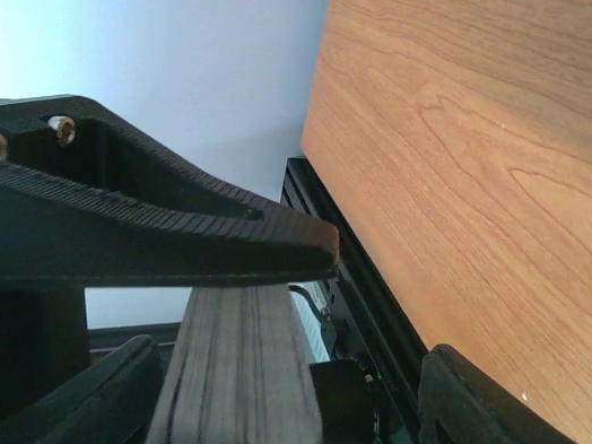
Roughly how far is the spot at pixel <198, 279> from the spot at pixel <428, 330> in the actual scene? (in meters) 0.225 meters
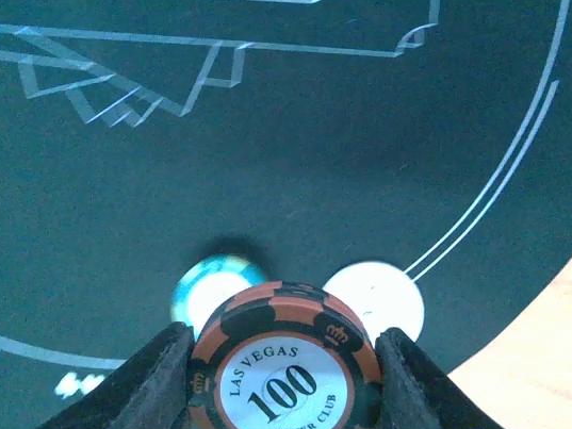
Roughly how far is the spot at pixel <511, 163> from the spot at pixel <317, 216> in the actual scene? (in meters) 0.091 meters
